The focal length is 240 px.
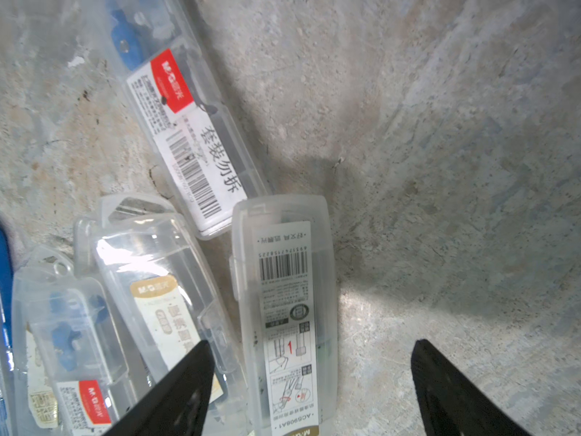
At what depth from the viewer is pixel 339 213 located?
12.8 cm

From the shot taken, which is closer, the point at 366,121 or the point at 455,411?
the point at 455,411

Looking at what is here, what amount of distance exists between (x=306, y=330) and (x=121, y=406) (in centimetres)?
11.1

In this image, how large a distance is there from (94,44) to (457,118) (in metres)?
0.194

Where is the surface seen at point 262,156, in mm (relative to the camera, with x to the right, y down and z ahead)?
(-14, -31, 132)

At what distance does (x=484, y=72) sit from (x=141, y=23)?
0.165m

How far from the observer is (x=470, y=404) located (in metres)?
0.062

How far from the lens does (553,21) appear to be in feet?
0.311

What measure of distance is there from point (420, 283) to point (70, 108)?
0.219m

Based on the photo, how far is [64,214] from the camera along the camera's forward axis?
0.545ft

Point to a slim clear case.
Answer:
(281, 310)

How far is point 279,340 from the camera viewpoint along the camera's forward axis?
112 millimetres

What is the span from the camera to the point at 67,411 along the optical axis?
0.148 meters

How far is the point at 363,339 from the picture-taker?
5.42 inches

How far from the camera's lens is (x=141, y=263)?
12.9cm

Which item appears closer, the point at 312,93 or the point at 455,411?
the point at 455,411

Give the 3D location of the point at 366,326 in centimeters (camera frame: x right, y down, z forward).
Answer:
(4.4, 5.7, 13.6)

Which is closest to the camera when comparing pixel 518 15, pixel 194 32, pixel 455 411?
pixel 455 411
